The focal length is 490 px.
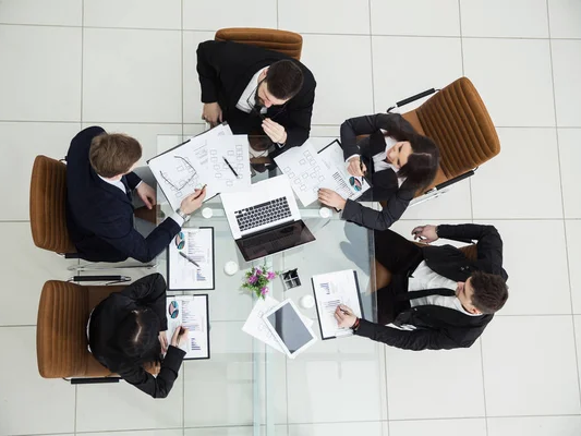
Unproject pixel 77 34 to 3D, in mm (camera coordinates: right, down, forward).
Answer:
(-1495, -1292, 3400)

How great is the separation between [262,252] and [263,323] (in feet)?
1.18

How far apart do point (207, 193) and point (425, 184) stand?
1.17 m

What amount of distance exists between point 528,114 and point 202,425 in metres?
3.27

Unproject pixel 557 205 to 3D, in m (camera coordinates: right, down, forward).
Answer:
(2.02, -0.09, 3.68)

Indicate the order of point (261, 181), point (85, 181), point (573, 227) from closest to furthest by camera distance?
point (85, 181)
point (261, 181)
point (573, 227)

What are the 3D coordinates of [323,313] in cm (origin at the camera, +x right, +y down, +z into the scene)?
(17, 50, 253)

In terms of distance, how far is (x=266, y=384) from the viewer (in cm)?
249

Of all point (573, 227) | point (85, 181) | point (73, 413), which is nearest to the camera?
point (85, 181)

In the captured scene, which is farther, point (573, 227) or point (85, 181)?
point (573, 227)

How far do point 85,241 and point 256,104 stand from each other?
114 centimetres

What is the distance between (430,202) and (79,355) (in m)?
2.51

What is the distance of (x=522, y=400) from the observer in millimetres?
3464

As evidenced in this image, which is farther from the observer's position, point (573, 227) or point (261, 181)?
point (573, 227)

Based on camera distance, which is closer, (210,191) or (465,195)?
(210,191)

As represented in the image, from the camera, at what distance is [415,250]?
111 inches

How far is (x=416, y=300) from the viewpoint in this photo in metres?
2.70

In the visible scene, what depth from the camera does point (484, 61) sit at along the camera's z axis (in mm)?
3791

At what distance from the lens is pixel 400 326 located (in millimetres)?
2728

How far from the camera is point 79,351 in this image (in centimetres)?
231

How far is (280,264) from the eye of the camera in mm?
2543

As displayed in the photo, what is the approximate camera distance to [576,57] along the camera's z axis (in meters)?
3.87

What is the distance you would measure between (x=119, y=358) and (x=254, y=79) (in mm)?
1534
